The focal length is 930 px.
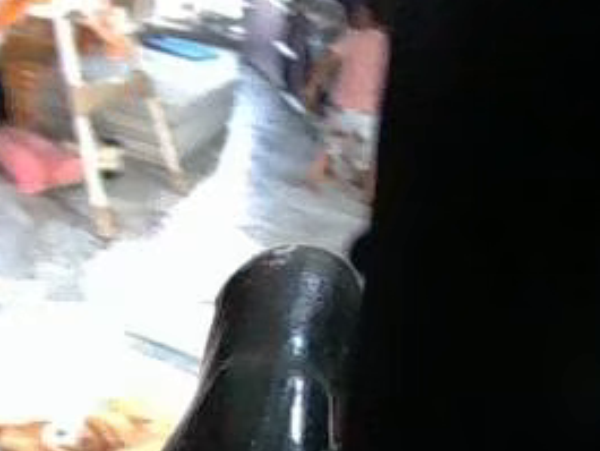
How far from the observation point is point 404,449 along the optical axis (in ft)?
0.180

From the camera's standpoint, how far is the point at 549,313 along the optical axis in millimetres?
52

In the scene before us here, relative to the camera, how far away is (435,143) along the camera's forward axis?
0.051 meters

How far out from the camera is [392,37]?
5.1cm

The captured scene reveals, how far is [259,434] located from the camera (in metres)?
0.073

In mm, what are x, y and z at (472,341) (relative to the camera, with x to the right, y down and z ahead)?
(10, 7, 53)

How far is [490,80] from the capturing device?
5.1 centimetres

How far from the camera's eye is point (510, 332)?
0.171 ft

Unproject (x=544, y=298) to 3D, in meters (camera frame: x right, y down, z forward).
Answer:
(0.014, 0.004, 0.052)

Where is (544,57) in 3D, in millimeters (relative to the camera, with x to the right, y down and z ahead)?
(13, -9, 50)

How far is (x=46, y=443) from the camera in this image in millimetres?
1496

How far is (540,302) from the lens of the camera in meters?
0.052
